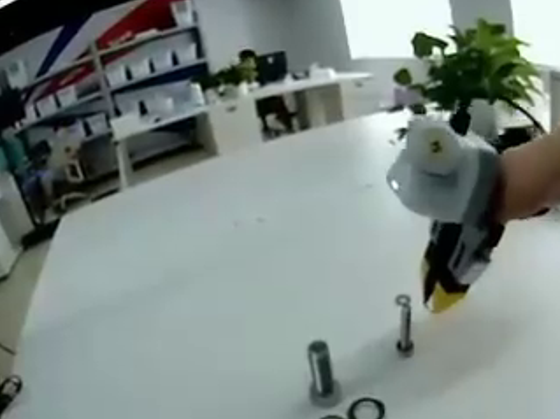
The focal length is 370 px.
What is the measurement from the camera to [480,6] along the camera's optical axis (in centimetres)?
213.1

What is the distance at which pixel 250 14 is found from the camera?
5.036 metres

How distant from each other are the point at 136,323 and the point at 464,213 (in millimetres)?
439

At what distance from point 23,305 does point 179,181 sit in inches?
85.04

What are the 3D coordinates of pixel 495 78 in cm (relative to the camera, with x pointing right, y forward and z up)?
(55.4, 81.4, 37.0)

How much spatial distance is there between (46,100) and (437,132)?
5.700 m

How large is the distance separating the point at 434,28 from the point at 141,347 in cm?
331.0

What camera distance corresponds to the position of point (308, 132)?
1301 millimetres

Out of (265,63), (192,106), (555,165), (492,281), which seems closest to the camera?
(555,165)

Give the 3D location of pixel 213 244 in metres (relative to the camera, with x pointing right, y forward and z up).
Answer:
(-0.118, 0.654, -0.061)

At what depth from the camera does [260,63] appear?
3683 mm

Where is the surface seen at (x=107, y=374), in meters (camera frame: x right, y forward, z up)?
(-0.217, 0.394, -0.198)

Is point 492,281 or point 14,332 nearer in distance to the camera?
point 492,281

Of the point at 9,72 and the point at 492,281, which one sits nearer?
the point at 492,281

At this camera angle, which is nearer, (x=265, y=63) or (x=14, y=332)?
(x=14, y=332)

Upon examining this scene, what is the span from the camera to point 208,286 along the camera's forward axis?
0.532m

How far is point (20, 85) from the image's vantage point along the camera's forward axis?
171.08 inches

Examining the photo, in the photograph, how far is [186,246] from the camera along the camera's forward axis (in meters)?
0.670

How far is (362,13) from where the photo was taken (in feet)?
11.725

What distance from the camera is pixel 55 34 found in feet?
14.304

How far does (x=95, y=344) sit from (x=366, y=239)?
1.418 ft

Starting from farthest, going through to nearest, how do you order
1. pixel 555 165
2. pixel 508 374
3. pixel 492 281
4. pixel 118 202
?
pixel 118 202 → pixel 492 281 → pixel 508 374 → pixel 555 165

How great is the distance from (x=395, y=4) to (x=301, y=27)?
1.963 metres
